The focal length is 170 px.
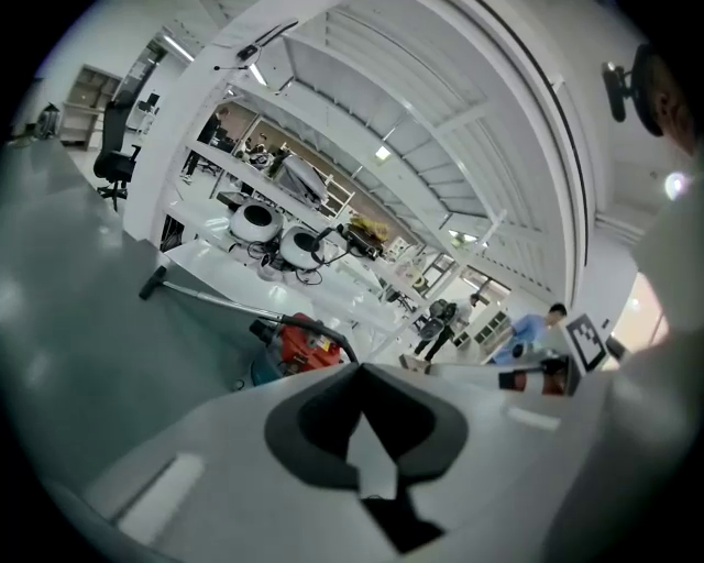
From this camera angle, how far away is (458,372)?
0.11 meters

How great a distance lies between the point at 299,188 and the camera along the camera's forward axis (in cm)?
97.7

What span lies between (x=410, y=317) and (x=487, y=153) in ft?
7.08

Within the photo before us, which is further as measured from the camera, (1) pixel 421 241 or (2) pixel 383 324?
(1) pixel 421 241

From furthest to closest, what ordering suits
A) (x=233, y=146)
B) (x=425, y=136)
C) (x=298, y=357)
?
(x=233, y=146) → (x=425, y=136) → (x=298, y=357)

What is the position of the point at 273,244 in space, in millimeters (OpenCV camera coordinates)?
(-537, -242, 1008)

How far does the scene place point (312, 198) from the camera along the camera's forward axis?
3.598 ft

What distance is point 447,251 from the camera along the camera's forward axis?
1.07 metres

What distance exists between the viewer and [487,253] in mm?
3124

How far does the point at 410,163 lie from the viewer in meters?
1.23

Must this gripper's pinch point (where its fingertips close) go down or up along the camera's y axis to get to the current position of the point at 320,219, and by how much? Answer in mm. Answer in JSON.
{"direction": "up", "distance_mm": 399}

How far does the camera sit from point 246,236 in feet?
2.73

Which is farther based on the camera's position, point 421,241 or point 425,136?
point 421,241

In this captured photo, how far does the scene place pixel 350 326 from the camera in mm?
1912

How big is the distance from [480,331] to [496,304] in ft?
2.49

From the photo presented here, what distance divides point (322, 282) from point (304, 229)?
0.41 meters

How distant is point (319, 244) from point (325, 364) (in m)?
0.76

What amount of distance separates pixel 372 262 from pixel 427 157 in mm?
909

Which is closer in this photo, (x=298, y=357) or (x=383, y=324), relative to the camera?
(x=298, y=357)

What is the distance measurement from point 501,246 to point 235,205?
177.22 inches

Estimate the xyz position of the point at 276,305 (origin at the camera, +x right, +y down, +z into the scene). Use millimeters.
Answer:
(-693, 210, 1372)

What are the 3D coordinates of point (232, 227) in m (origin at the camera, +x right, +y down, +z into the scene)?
(-0.707, -0.314, 0.802)

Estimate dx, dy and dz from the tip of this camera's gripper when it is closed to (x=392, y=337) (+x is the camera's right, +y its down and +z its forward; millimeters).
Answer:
(295, 405, 1194)

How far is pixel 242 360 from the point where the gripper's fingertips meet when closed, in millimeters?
893

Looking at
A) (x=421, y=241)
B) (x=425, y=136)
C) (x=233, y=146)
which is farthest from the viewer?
(x=421, y=241)

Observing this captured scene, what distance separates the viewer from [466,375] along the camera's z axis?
0.11 m

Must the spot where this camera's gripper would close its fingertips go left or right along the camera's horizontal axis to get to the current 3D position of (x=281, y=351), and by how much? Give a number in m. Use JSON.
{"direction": "left", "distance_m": 0.263}
